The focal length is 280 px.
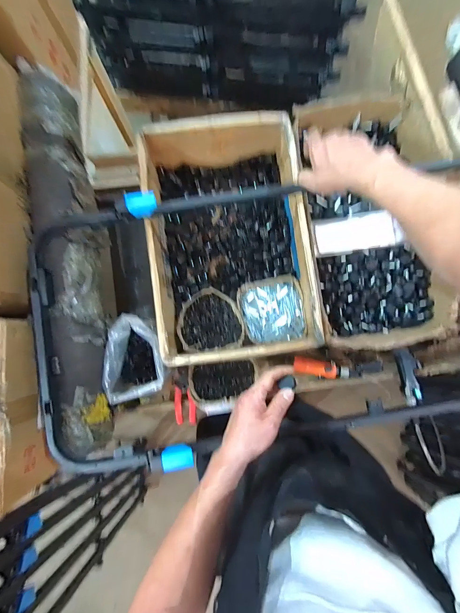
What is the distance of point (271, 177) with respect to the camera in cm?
74.5

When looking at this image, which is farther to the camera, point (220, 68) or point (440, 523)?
point (220, 68)

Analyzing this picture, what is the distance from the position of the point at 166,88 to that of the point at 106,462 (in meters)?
1.63

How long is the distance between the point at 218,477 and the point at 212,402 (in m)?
0.31

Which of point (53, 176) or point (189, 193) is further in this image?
point (189, 193)

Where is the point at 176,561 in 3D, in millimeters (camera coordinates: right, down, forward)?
(-69, 328, 358)

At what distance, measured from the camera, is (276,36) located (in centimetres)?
106.4

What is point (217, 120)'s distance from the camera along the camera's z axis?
629 mm

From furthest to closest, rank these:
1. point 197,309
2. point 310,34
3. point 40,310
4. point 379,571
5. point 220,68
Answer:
point 220,68 → point 310,34 → point 197,309 → point 40,310 → point 379,571

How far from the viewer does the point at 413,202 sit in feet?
1.12

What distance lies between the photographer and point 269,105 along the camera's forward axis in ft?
4.65

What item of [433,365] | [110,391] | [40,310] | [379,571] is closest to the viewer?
[379,571]

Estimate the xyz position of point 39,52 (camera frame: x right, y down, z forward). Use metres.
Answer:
(-0.434, -0.580, 0.638)

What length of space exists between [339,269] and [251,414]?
0.47 meters

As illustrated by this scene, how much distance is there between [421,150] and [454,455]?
124.7 centimetres

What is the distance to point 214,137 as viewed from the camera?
671 millimetres

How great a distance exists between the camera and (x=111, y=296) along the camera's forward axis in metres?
0.84

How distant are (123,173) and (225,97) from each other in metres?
0.86

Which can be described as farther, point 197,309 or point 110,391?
point 197,309

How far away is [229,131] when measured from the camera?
66.6cm

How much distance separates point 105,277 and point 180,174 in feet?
1.20

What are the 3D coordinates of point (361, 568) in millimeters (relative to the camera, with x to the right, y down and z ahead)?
(116, 233, 246)

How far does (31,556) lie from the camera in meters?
0.58
